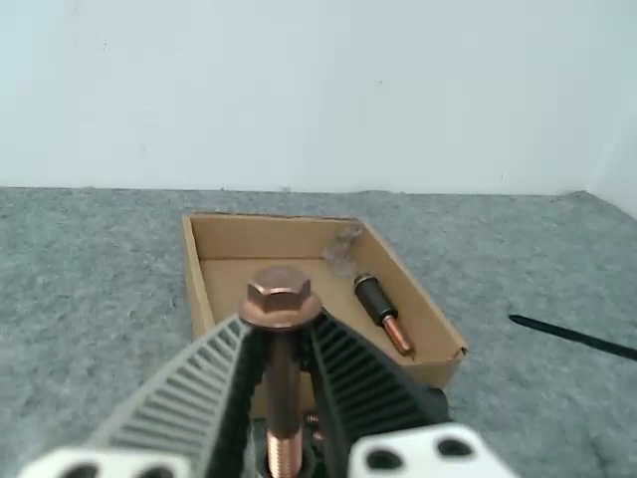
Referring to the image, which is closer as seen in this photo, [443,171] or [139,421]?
[139,421]

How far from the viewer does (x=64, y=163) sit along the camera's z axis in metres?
0.45

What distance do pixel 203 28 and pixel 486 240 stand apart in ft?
1.23

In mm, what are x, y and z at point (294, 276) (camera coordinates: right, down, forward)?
(-6, 9, 116)

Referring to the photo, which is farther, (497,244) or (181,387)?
(497,244)

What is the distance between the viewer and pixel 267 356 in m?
0.12

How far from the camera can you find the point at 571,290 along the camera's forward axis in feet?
1.54

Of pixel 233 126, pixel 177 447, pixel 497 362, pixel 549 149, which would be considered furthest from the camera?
pixel 549 149

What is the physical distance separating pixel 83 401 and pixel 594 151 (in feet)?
2.56

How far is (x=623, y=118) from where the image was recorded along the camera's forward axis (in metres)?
0.71

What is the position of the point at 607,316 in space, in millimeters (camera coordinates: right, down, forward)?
(289, 73, 447)

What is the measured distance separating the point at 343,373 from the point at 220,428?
28 mm

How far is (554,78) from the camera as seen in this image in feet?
1.99

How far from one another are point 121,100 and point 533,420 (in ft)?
1.48

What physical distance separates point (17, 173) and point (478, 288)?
46.6cm

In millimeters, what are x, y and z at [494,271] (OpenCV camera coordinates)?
(187, 30, 473)

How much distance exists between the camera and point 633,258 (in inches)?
21.71

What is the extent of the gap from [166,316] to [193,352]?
24.1 cm

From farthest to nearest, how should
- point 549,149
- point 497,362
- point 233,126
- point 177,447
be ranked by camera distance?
point 549,149, point 233,126, point 497,362, point 177,447

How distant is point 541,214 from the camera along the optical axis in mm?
601

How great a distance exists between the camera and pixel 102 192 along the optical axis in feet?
1.43

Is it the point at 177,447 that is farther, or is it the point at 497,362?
the point at 497,362

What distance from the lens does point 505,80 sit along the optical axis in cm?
57.8
